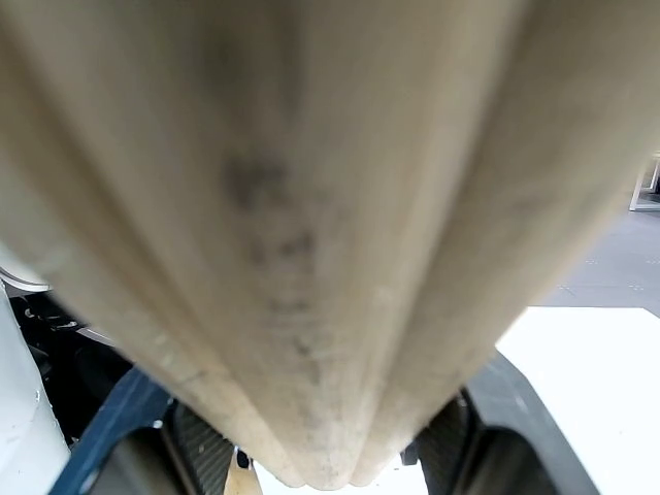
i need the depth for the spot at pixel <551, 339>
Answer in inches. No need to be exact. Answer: 21 inches
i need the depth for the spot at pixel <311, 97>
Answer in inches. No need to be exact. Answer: 2 inches
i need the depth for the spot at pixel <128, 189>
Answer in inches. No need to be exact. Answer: 2 inches
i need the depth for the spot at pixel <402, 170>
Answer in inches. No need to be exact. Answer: 2 inches
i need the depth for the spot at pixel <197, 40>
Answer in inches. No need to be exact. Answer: 2 inches
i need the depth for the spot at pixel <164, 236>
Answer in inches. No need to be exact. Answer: 2 inches
